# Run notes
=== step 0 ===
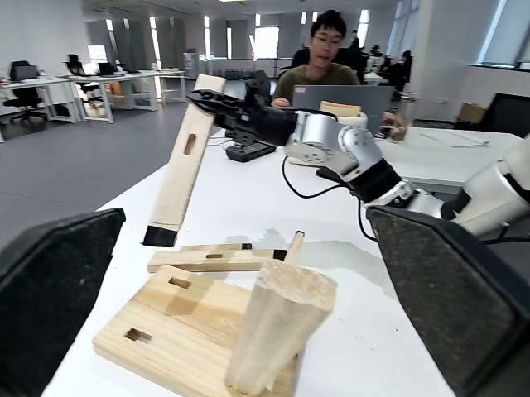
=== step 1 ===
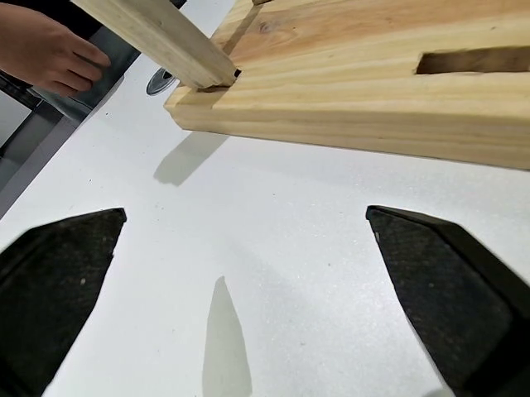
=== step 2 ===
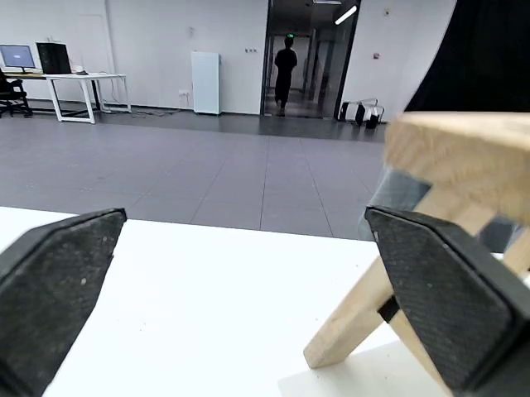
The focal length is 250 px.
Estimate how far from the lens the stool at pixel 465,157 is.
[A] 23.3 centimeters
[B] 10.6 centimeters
[B]

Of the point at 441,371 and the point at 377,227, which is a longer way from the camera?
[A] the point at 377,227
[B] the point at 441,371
[A]

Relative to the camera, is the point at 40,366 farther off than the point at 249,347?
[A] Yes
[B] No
[B]

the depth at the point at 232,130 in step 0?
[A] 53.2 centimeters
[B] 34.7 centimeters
[B]

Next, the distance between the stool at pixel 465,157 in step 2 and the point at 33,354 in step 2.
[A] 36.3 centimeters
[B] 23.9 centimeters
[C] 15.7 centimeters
[C]

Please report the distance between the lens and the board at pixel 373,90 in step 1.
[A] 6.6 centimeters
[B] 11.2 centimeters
[B]

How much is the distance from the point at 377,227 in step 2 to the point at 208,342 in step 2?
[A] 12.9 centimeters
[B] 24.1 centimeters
[B]

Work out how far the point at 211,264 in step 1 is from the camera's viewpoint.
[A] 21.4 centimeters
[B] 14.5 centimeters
[B]

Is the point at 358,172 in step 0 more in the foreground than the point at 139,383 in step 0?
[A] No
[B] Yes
[A]

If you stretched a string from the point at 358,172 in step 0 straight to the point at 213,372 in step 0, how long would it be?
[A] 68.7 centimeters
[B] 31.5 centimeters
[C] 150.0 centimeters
[B]

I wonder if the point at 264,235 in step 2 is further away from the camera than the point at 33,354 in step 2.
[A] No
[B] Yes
[B]

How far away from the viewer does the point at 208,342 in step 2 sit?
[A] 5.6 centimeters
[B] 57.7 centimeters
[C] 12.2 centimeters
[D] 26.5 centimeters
[D]

